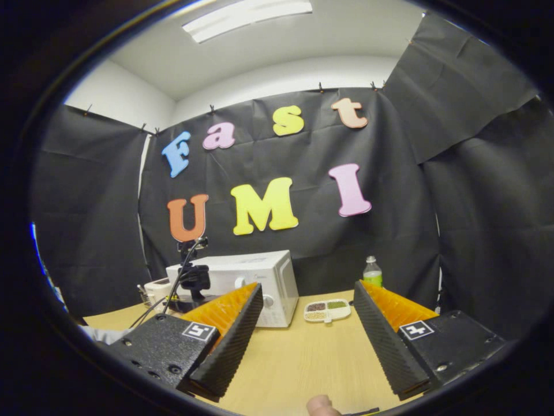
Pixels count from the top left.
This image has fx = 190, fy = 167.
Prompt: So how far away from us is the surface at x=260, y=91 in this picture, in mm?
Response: 1390 mm

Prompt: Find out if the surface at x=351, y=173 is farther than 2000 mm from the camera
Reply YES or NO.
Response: NO

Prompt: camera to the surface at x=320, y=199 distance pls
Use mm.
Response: 871 mm

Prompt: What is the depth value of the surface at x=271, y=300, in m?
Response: 0.465 m

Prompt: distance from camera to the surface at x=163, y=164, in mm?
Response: 1079 mm

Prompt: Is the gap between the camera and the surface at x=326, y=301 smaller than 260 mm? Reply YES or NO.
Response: NO

